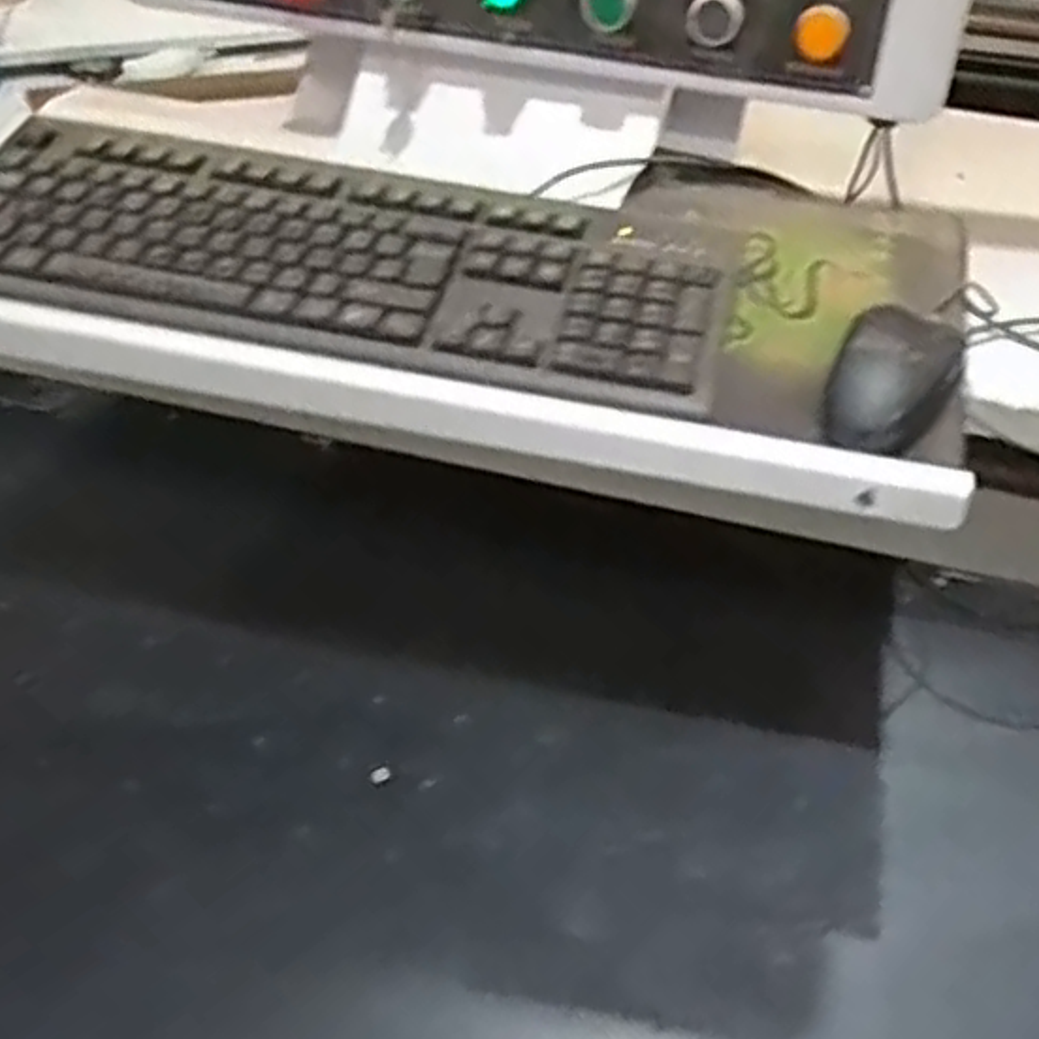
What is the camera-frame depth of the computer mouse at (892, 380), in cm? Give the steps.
Opposite edges: (914, 311), (863, 453)
Real size across the line of sight ~ 7.6 cm
Size in the image = sqrt((914 - 863)**2 + (453 - 311)**2) = 151 px
Focal length ~ 1140 px
Distance from the camera = focal length * real size / size in the image = 1140 * 7.6 / 151 = 57.4 cm
